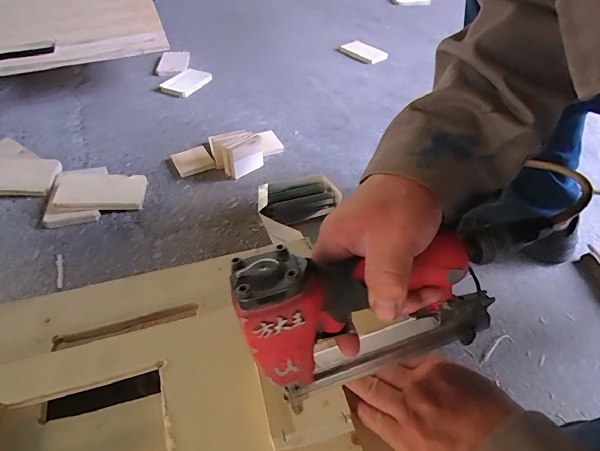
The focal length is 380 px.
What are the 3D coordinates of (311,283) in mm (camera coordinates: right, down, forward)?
(8, 38, 249)

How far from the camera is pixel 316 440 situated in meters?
0.323

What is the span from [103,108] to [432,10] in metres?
1.302

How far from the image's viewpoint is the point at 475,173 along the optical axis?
0.954 feet

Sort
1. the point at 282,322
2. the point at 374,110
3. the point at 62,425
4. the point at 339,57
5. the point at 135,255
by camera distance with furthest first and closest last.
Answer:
the point at 339,57 > the point at 374,110 > the point at 135,255 > the point at 62,425 > the point at 282,322

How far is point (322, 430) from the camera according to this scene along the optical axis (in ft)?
1.077

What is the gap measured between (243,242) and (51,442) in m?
0.375

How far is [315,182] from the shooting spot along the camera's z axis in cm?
69.0

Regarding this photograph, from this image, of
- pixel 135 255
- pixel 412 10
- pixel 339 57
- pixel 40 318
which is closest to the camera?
pixel 40 318

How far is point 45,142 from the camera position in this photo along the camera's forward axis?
0.851 meters

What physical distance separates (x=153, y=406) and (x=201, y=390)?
0.052m

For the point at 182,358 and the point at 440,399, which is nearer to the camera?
the point at 440,399

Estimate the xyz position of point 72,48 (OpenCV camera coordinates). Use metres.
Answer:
(-0.535, -0.416, 0.877)

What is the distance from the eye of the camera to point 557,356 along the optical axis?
53.0cm

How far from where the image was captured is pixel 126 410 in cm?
37.1

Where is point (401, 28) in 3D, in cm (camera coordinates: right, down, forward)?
(37.3, -72.0, 135.6)

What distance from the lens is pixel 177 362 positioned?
0.383 metres

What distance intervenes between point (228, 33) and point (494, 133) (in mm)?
1314

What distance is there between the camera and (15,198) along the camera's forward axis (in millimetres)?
722

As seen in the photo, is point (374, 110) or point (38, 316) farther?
point (374, 110)

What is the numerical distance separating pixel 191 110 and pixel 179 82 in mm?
128

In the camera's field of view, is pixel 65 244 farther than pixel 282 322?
Yes

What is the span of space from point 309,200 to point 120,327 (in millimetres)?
359
